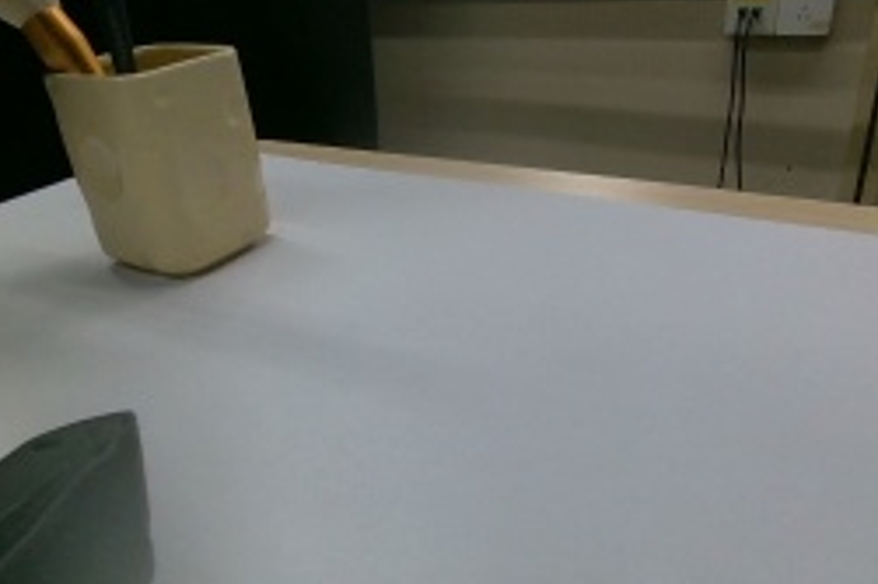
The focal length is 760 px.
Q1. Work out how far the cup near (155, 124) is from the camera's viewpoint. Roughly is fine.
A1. 37 centimeters

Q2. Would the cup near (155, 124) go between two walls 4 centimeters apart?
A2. nope

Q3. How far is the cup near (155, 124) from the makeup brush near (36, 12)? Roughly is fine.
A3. 8 centimeters

